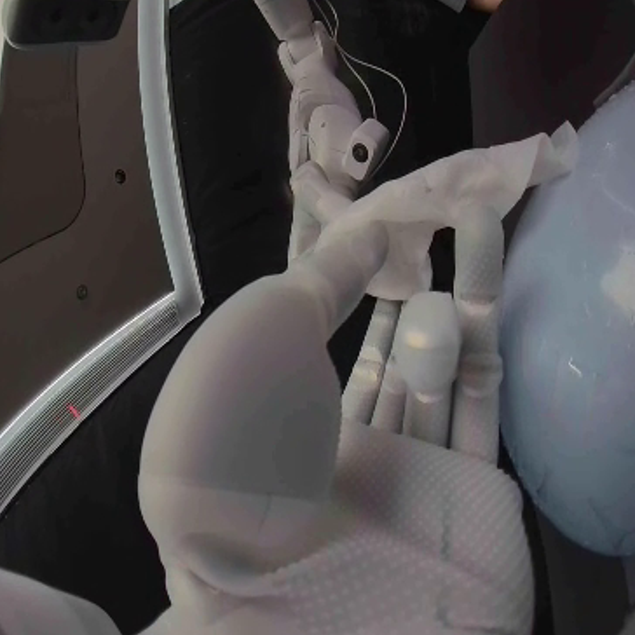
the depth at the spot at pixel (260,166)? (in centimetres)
Approximately 107.7 centimetres.
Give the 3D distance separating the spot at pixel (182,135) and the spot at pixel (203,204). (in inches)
Close to 15.0 inches.
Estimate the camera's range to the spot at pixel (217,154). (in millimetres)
Close to 1117 millimetres.
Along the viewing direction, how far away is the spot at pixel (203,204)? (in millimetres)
It's about 1283 millimetres away.
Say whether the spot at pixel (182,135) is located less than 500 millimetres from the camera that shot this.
No
